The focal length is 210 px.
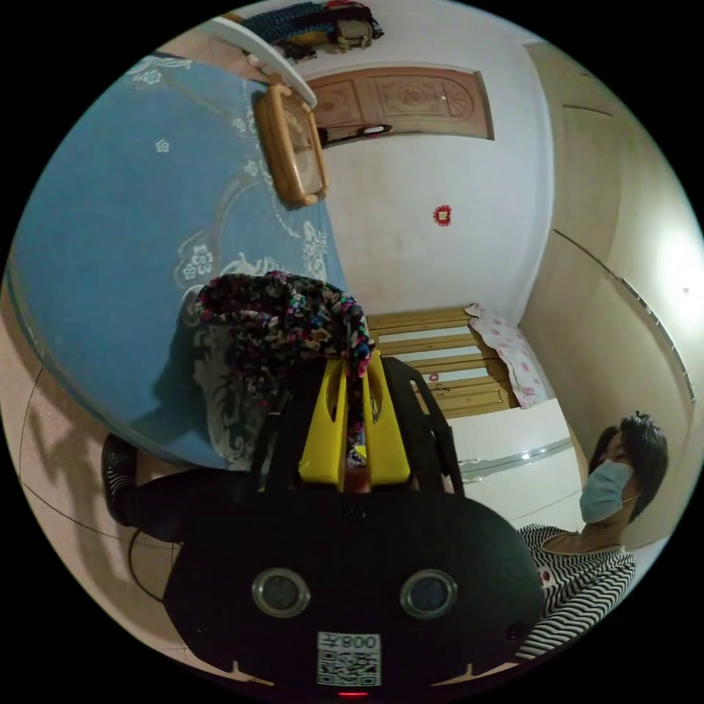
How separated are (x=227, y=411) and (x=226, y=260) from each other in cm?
29.3

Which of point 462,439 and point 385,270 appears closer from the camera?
point 462,439

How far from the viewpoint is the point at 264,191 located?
45.2cm

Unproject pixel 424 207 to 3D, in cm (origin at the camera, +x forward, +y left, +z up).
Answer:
(263.8, -109.6, 241.7)

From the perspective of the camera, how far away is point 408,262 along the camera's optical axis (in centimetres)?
343.3

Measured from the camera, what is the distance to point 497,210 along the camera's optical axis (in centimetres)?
238.4

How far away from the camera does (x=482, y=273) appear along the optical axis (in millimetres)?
3340

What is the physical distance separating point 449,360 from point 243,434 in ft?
11.379

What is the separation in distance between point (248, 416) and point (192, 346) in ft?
0.606

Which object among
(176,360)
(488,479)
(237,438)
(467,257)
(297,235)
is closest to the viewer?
(176,360)

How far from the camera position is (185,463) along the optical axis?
0.739 feet

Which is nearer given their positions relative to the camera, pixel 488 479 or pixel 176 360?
pixel 176 360

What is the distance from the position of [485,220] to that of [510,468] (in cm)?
378.1

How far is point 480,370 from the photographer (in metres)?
3.034

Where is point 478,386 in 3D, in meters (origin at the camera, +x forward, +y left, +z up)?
(2.891, -1.922, -0.415)

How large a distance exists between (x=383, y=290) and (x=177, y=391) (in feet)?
13.252

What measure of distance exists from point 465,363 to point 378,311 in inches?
82.11

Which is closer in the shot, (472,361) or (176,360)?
(176,360)

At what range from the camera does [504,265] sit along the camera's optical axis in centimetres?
310.3

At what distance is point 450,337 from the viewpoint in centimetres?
357.0

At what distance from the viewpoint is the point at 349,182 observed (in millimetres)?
2469

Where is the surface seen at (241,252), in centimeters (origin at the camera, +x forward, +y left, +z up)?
(38.8, 25.7, 24.2)

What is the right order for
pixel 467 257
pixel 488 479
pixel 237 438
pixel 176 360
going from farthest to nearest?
1. pixel 467 257
2. pixel 488 479
3. pixel 237 438
4. pixel 176 360
